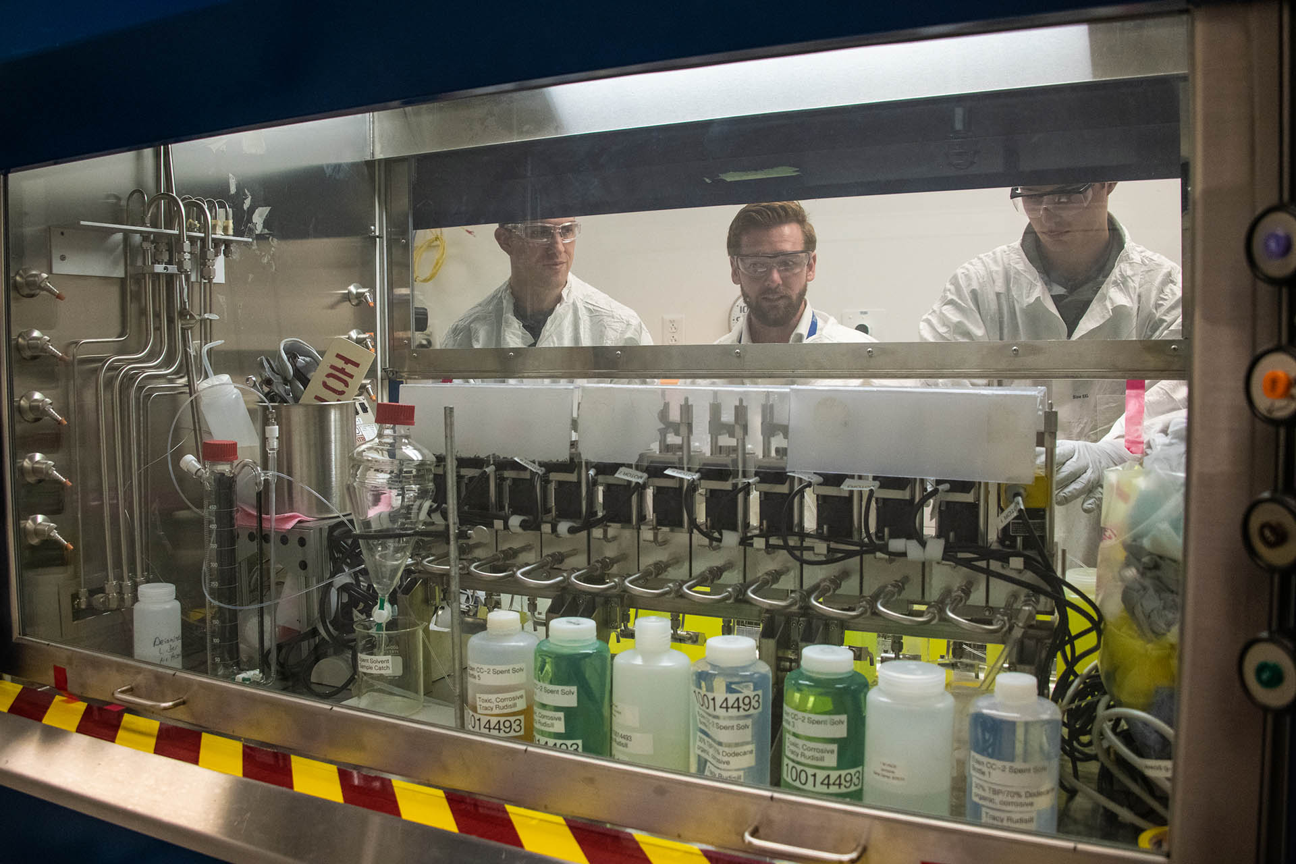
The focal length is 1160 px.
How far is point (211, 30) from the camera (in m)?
1.362
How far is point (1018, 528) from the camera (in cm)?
157.8
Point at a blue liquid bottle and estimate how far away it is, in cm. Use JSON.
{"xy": [731, 711], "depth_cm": 136.1}
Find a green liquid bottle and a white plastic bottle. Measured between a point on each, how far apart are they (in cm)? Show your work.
Green liquid bottle: at (825, 724), depth ≈ 131.4 cm
White plastic bottle: at (1014, 755), depth ≈ 125.2 cm
Gap across the image ≈ 19.6 cm
Depth gap = 131.4 − 125.2 = 6.2 cm
Total distance = √(gap across the image² + depth gap²) = √(19.6² + 6.2²) = 20.6 cm
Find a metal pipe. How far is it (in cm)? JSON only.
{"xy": [453, 561], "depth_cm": 153.5}
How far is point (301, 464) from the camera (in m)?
1.870
